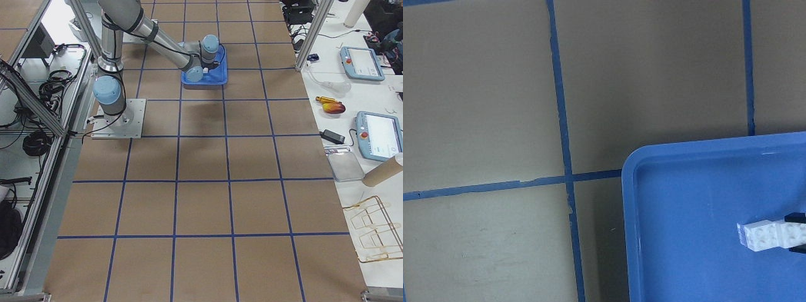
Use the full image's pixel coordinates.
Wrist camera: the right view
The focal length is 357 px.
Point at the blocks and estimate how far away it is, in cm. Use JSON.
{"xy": [768, 234], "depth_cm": 45.5}
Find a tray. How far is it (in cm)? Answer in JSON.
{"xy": [675, 253], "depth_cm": 47.7}
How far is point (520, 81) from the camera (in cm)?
45.0
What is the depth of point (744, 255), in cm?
47.8
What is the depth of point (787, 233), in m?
0.455
